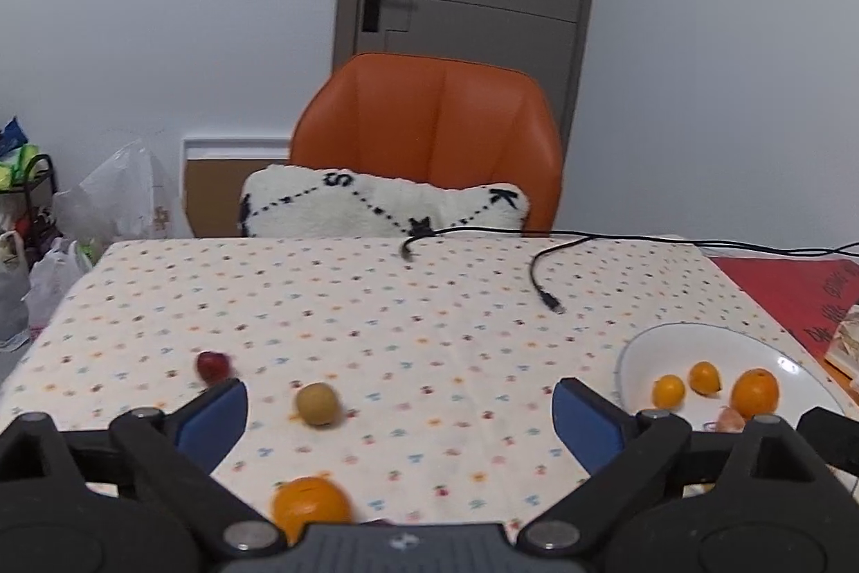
A person stands in front of the camera, facing it. Which of their hands, right or left, is farther from the white plate at 671,347?
Answer: right
Suppose a fan blew on the red fruit at 212,366 from the side that faces the centre of the picture. Which way would it get pushed, left or right?
Answer: left
To move the red fruit at 212,366 toward the middle of the image, do I slide it left or right?
Answer: right
